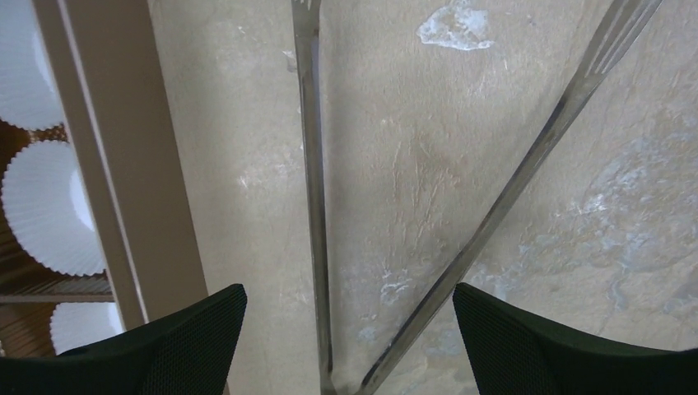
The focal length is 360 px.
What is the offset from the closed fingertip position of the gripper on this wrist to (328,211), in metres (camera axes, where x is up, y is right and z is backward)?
(0.031, -0.012, -0.048)

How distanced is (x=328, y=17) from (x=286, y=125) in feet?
0.184

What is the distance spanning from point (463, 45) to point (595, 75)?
0.060 metres

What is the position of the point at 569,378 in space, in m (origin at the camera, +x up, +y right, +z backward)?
(-0.035, 0.043, -0.071)

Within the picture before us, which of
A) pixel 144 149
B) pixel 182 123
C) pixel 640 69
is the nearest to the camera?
pixel 640 69

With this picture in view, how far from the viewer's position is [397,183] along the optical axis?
184 mm

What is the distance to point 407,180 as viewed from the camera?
18.3cm

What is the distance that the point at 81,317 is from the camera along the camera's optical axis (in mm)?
208

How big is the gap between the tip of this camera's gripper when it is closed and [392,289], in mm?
59

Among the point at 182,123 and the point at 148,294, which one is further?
the point at 182,123

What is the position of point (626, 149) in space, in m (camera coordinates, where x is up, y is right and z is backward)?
(0.024, 0.124, -0.162)

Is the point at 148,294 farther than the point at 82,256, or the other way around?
the point at 82,256

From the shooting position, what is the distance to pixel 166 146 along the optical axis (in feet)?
0.630

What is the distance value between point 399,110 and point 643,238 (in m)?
0.132

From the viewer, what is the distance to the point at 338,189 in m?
0.190

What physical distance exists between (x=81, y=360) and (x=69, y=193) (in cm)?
17.8

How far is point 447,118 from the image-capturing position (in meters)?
0.172

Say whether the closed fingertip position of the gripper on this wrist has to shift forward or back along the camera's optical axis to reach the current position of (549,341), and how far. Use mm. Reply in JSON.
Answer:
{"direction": "back", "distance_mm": 66}

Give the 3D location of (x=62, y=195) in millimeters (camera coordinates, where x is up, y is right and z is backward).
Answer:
(4, -165, -199)

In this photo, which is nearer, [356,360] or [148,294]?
[148,294]

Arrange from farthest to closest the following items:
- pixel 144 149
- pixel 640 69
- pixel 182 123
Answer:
1. pixel 182 123
2. pixel 144 149
3. pixel 640 69

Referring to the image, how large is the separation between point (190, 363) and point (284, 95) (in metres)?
0.132

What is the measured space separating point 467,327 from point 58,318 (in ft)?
0.753

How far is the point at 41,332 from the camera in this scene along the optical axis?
0.209 m

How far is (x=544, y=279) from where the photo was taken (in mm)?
182

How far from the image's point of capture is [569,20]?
0.154 m

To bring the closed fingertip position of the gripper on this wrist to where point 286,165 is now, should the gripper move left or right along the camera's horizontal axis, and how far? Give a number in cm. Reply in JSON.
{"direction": "left", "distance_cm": 3.5}
